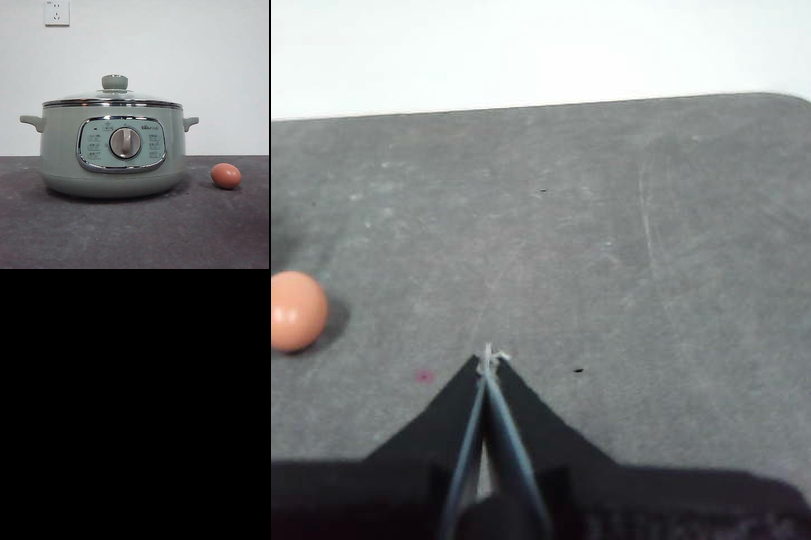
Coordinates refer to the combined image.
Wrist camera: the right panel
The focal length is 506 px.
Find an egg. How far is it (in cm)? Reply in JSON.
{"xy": [289, 312], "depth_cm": 29.8}
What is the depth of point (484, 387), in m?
0.11
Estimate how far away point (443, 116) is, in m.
0.70
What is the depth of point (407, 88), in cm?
69.5
